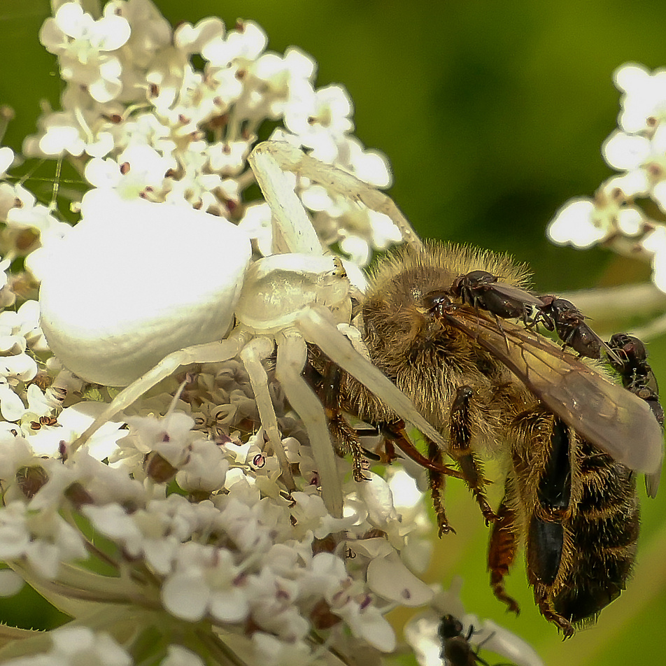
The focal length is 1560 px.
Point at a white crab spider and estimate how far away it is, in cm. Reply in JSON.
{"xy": [293, 317], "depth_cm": 4.6}
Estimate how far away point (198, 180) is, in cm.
5.0
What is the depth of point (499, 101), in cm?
6.9
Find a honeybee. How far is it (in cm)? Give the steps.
Position in the image: (511, 420)
Edge pixels: (395, 250), (623, 585)
Size in the image = √((623 − 395)² + (585 − 250)²) = 405 px
Physical size ≈ 1.2 cm
Depth = focal length × physical size ÷ size in the image = 1560 × 1.2 ÷ 405 = 4.6 cm
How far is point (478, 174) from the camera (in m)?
0.068
